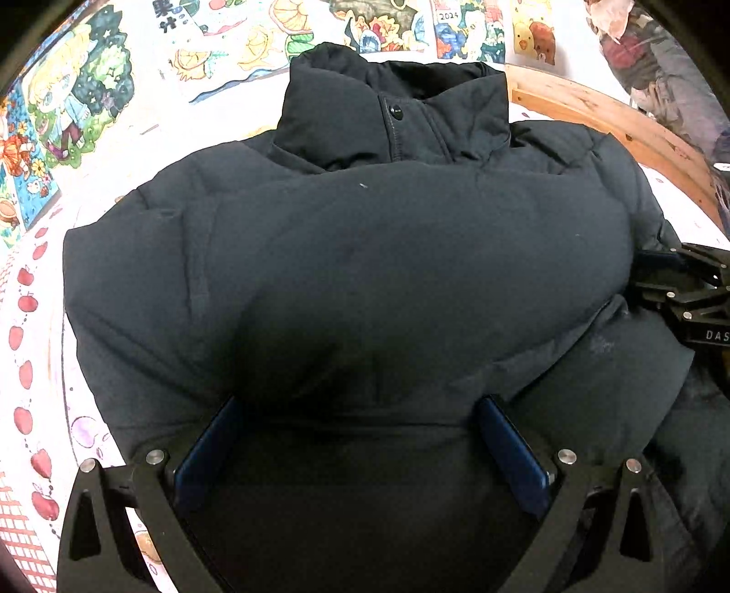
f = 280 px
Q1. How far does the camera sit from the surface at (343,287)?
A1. About 3.7 inches

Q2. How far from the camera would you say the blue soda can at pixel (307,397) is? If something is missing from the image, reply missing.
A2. missing

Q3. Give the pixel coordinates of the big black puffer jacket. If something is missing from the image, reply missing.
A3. (410,251)

